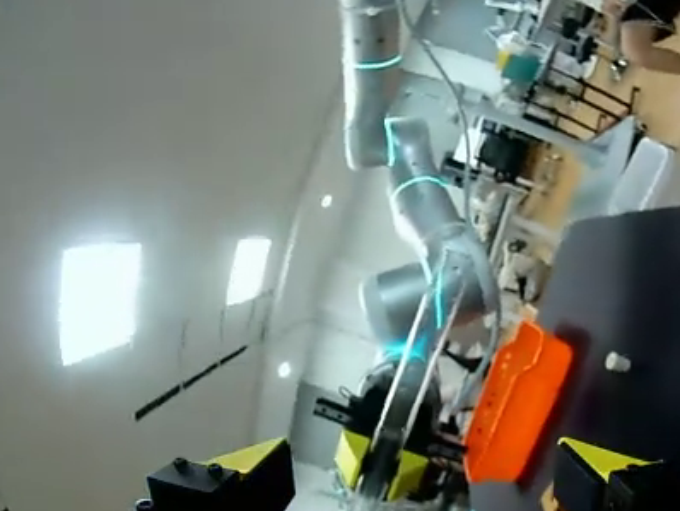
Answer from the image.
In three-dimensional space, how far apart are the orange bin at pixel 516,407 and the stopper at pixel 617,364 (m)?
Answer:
0.21 m
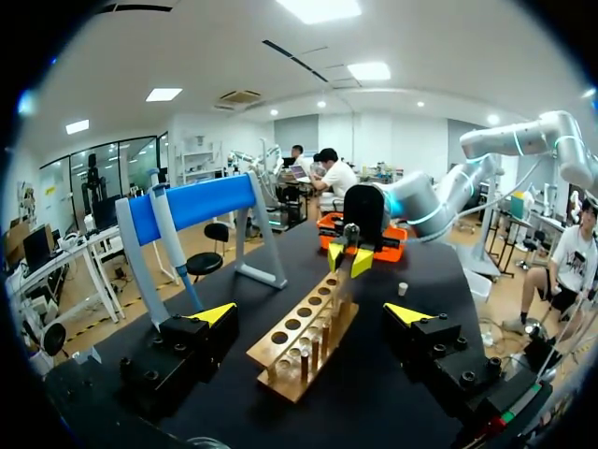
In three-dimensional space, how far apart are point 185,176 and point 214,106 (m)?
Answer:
1.79 m
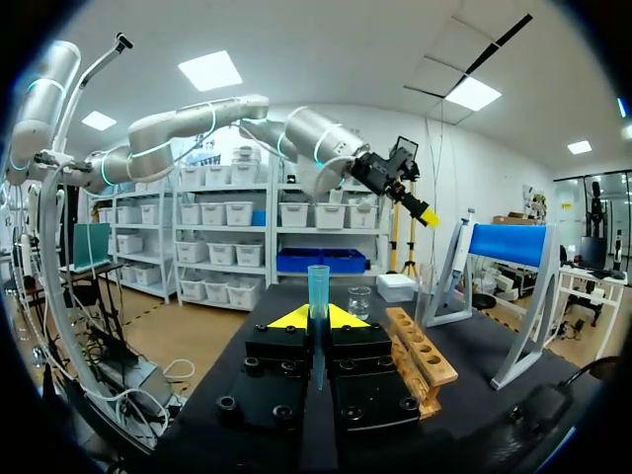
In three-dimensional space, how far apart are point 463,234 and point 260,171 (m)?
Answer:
2.25 m
